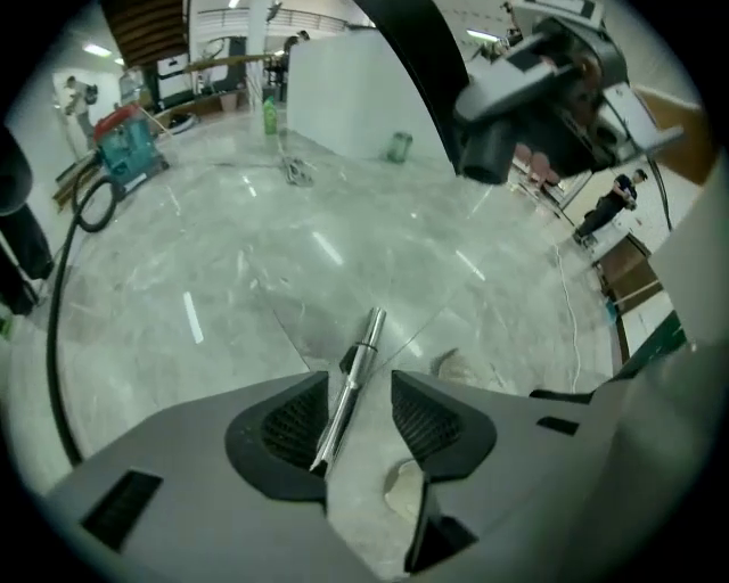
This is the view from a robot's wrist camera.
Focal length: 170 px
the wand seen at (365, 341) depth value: 28.4 cm
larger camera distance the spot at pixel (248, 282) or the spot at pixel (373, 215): the spot at pixel (373, 215)
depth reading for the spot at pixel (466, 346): 32.4 cm
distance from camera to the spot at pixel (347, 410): 23.0 cm
